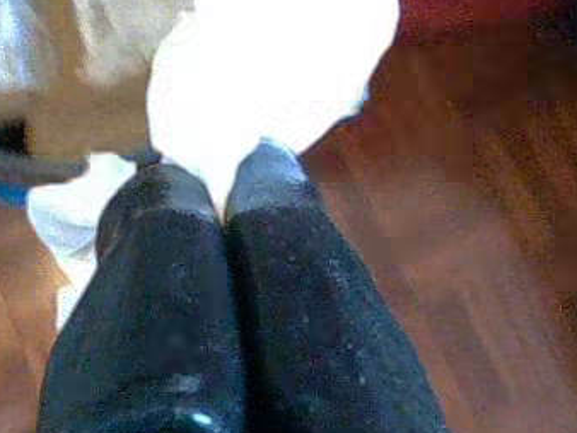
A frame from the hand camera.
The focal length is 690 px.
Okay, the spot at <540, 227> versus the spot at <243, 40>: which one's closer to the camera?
The spot at <243, 40>
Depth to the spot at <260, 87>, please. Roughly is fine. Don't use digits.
One hundred millimetres
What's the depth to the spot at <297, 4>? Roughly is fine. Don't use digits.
One hundred seven millimetres
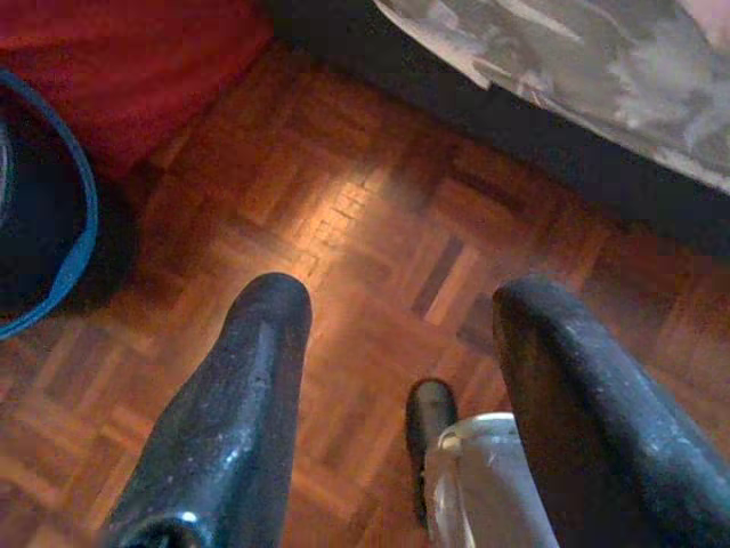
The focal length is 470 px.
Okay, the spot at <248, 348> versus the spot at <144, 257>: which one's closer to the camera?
The spot at <248, 348>
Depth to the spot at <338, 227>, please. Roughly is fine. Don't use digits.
Six hundred eighty-four millimetres
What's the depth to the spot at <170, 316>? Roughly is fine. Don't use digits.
Six hundred ninety-one millimetres
